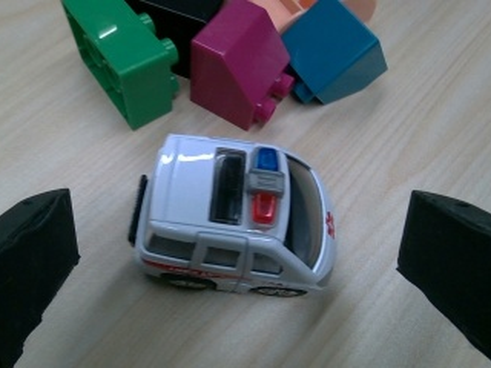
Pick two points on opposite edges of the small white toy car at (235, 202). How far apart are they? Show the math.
True size ≈ 4.8 cm
Edges: (228, 291), (241, 141)
Size in the image = sqrt((241 - 228)^2 + (291 - 141)^2) = 151 px
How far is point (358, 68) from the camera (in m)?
0.130
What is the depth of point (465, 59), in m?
0.163
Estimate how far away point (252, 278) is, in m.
0.099
